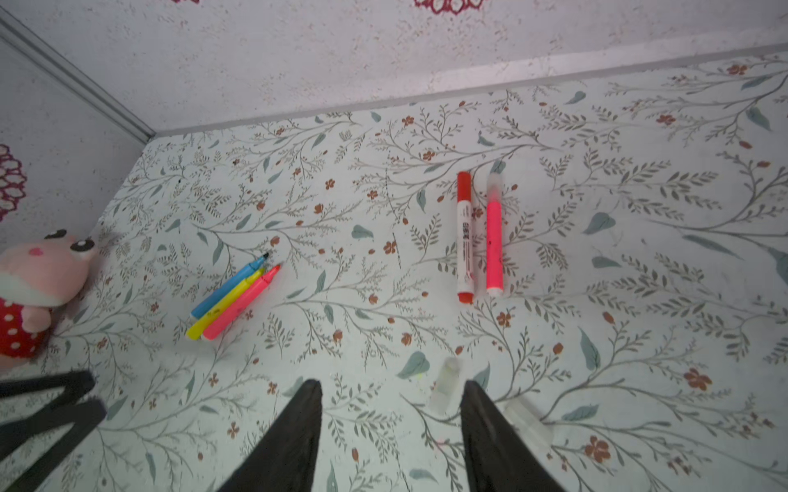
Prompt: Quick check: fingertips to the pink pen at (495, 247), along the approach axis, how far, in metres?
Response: roughly 0.185 m

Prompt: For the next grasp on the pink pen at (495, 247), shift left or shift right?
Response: right

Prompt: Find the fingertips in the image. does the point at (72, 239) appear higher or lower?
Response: higher

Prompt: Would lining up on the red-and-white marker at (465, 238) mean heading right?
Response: yes

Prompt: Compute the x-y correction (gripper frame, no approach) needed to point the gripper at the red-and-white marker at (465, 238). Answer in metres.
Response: 0.082 m to the right, 0.044 m down

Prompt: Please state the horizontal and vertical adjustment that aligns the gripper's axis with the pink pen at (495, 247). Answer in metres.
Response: 0.109 m to the right, 0.046 m down

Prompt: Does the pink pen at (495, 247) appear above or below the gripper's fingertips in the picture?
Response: above

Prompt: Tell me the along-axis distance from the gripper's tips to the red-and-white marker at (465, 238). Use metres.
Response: roughly 0.200 m

